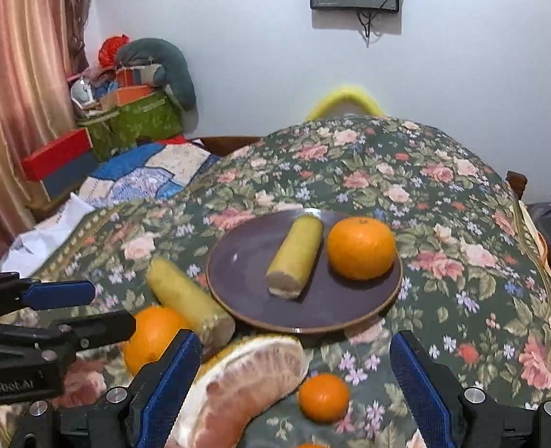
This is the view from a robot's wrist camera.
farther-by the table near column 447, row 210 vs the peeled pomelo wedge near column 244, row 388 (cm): 22
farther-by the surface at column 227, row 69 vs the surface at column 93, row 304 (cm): 122
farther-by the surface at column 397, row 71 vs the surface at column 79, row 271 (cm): 83
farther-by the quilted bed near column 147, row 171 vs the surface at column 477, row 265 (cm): 66
